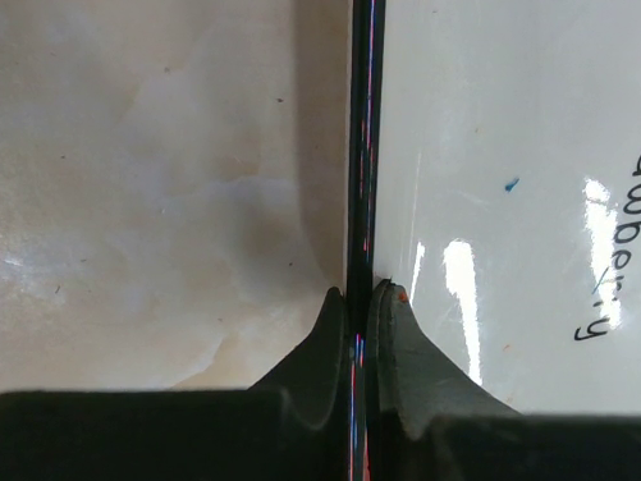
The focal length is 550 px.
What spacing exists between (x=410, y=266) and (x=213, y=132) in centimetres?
6.9

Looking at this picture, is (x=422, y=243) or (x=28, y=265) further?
(x=422, y=243)

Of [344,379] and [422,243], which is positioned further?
[422,243]

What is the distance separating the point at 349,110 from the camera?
13.0 centimetres

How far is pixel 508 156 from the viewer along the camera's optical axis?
0.149 meters

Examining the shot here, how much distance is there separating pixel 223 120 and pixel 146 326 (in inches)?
2.29

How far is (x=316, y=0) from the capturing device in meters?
0.115

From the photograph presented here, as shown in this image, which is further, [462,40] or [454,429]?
[462,40]

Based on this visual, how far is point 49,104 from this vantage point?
0.112 meters

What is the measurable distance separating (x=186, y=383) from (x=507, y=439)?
0.139 meters

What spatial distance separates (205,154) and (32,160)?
0.112ft

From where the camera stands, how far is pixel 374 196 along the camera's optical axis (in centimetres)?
14.4

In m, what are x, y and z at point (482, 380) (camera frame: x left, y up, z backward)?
(-0.059, -0.051, -0.197)

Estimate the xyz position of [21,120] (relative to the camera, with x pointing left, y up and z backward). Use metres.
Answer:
(0.058, 0.023, -0.112)

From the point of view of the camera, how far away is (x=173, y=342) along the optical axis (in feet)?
0.496

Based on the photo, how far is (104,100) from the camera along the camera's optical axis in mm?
115

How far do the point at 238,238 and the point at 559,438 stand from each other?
11.4 cm

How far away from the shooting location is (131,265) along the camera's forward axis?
0.136 m

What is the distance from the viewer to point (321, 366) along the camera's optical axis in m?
0.093

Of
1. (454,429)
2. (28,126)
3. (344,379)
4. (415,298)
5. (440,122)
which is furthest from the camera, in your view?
(415,298)

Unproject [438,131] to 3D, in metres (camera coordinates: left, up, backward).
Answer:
(-0.030, 0.028, -0.139)

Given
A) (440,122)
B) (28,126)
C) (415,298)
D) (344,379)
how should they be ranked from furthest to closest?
(415,298) > (440,122) > (28,126) > (344,379)

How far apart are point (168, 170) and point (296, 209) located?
3.2 cm
